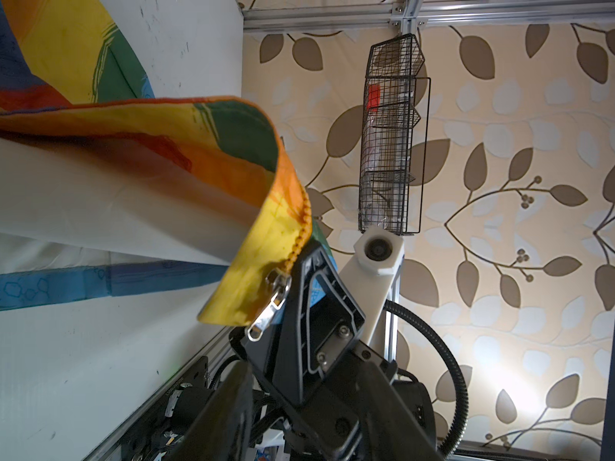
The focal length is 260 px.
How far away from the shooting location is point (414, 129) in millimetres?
647

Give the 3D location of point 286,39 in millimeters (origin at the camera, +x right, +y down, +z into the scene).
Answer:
(-56, -476, 687)

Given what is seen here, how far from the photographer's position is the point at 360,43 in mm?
663

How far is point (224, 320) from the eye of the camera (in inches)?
4.16

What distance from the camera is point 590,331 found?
2.038 ft

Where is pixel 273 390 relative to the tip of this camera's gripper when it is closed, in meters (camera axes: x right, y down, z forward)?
(-0.018, 0.031, 0.047)

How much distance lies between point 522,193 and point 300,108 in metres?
0.591

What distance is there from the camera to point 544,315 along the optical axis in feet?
2.073

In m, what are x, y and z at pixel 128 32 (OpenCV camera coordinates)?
(-0.212, -0.219, 0.305)

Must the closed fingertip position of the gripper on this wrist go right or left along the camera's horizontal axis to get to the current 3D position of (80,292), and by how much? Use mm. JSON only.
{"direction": "left", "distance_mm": 230}

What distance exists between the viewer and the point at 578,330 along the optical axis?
2.048ft

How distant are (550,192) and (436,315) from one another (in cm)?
38.9

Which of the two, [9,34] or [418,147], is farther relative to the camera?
[418,147]

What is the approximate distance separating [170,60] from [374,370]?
463 millimetres

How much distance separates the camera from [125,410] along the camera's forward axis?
1.074ft

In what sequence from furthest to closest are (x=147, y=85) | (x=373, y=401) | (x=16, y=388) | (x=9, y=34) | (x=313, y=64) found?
(x=313, y=64) → (x=147, y=85) → (x=16, y=388) → (x=9, y=34) → (x=373, y=401)

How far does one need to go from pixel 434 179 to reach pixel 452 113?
157 mm

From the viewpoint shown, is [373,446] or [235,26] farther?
[235,26]

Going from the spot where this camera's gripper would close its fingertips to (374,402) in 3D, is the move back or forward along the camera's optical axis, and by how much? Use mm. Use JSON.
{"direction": "back", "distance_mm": 21}

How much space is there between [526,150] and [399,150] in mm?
308

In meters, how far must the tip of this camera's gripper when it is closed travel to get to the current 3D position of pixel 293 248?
0.047

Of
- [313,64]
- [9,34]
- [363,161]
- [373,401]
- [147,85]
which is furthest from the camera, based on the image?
[313,64]

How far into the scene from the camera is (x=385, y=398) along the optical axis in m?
0.073

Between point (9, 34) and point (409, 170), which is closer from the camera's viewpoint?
point (9, 34)

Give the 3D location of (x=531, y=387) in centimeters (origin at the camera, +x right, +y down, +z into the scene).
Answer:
(55.9, 36.8, 64.3)

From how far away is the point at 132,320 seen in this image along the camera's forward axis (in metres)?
0.330

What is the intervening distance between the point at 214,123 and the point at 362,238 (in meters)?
0.147
